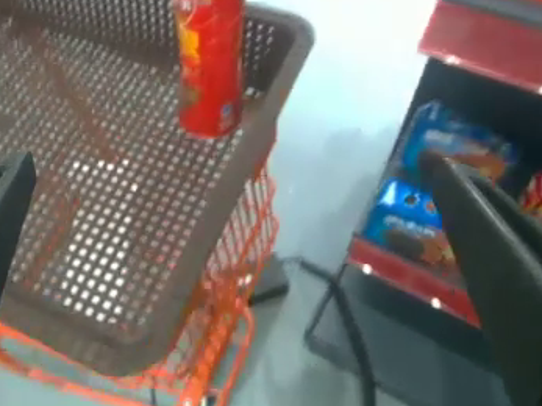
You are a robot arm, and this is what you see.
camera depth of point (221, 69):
0.391 metres
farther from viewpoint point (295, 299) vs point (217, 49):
point (295, 299)
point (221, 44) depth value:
0.367 metres
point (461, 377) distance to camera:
0.957 metres
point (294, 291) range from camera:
1.095 metres
